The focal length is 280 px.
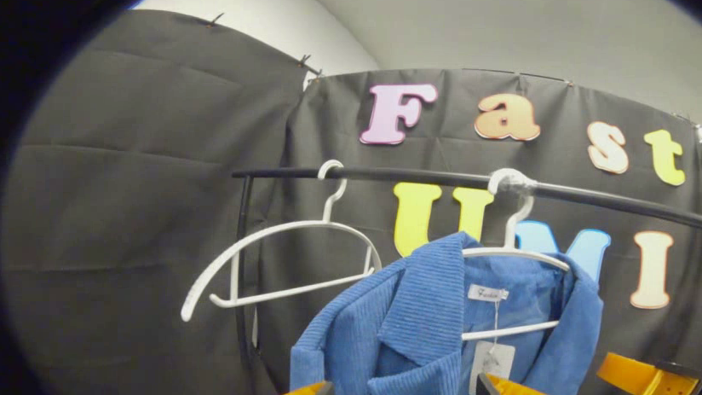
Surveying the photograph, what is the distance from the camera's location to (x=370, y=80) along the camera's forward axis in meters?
1.148

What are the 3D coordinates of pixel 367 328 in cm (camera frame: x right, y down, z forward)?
(1.0, 11.8, 19.5)

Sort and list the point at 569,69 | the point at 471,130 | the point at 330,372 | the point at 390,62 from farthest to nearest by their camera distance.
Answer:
the point at 390,62
the point at 569,69
the point at 471,130
the point at 330,372

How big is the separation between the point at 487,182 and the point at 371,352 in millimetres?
232

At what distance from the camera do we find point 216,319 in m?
0.861

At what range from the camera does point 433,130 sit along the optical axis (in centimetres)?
96.4

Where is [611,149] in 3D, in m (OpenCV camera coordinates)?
(0.803, -0.233, 0.562)

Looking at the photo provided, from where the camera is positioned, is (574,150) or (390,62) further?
(390,62)

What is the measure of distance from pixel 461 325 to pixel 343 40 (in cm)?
253.8

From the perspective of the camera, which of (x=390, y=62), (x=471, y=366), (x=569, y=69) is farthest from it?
(x=390, y=62)

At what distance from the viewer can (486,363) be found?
0.751ft

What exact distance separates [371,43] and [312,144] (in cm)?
188.6

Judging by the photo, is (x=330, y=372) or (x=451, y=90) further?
(x=451, y=90)

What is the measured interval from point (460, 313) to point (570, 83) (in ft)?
3.670

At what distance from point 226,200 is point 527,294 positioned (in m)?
1.014

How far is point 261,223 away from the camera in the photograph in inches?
42.48

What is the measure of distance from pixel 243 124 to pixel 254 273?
2.263 feet

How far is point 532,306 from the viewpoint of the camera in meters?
0.245

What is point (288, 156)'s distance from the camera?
1.163 metres

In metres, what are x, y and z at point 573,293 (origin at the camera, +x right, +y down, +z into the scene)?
(0.251, 0.115, 0.214)

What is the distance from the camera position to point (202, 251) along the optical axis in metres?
0.877

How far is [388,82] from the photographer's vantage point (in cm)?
110.9

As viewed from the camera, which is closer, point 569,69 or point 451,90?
point 451,90
